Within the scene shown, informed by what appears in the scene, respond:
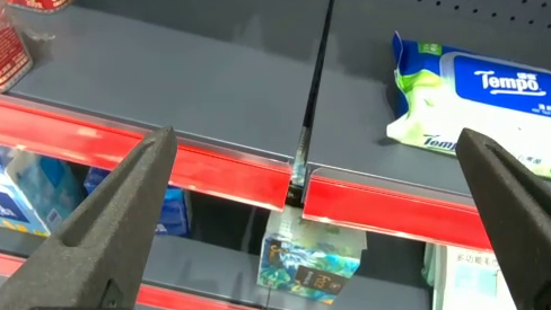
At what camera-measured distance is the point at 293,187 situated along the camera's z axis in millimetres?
314

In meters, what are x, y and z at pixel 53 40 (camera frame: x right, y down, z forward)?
(-0.218, -0.114, 0.365)

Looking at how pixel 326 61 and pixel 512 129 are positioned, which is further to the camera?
pixel 326 61

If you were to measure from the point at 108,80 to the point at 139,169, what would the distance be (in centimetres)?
27.5

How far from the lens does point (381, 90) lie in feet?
1.23

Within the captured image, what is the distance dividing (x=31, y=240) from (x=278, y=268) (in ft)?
1.47

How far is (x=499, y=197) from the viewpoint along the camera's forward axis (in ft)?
0.32

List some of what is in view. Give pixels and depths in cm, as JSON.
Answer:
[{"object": "wipes pack", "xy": [497, 107], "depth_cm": 30.1}, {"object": "shelf", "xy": [186, 51], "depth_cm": 37.7}]

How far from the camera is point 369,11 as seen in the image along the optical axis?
473 mm

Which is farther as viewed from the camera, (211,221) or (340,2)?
(211,221)

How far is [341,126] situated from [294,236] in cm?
22.9

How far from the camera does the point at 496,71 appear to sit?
1.068ft

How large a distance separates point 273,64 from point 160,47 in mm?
116

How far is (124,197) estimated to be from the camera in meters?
0.09

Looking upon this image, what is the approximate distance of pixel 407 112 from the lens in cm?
30.6

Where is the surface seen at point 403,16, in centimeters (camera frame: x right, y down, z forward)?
(16.7, -18.2, 47.3)

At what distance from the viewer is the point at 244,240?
736 mm

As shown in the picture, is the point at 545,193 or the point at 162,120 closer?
the point at 545,193
